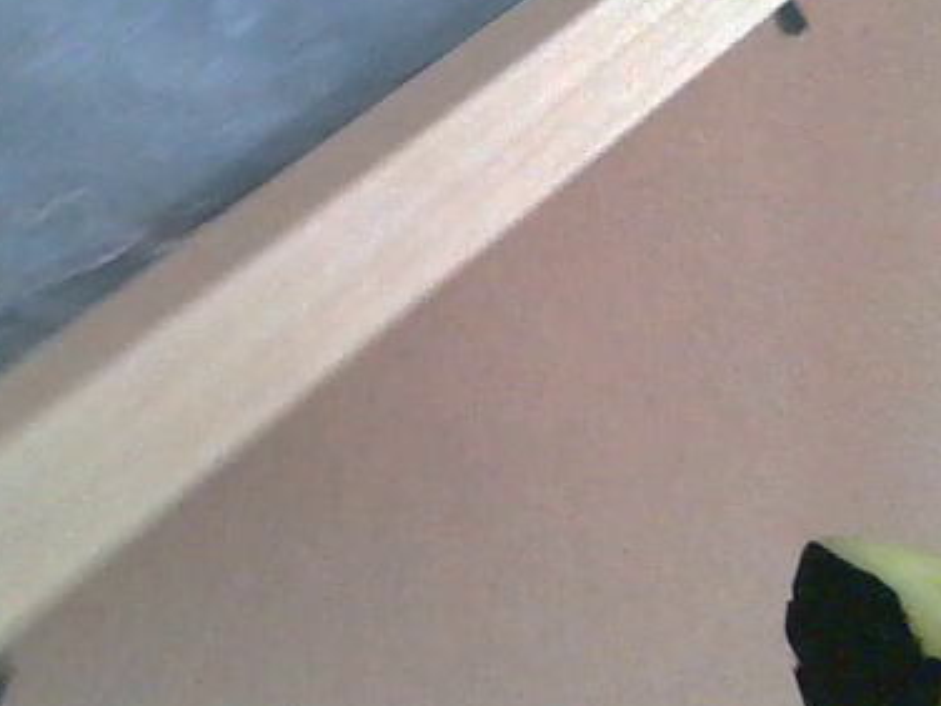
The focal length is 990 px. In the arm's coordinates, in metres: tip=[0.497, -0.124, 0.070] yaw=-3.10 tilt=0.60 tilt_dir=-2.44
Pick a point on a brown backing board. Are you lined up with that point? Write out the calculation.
Brown backing board: at (594, 499)
Spot straight below the gripper: (167, 436)
Gap right in the image ≈ 0.081 m
Gap up in the image ≈ -0.025 m
Image right, in the arm's axes = (cos(yaw), sin(yaw)) = (cos(-3.10), sin(-3.10)) = (-0.999, -0.042)
Image up, in the arm's axes = (-sin(yaw), cos(yaw)) = (0.042, -0.999)
Move = gap right × image right + gap up × image up = 0.081 × (-0.999, -0.042) + (-0.025) × (0.042, -0.999) = (-0.082, 0.022) m
New position = tip + move = (0.497, -0.124) + (-0.082, 0.022) = (0.415, -0.102) m
Length of the move = √((-0.082)² + 0.022²) = 0.085 m
Lined up (within 0.02 m)? 0.085 ≥ 0.02, so no
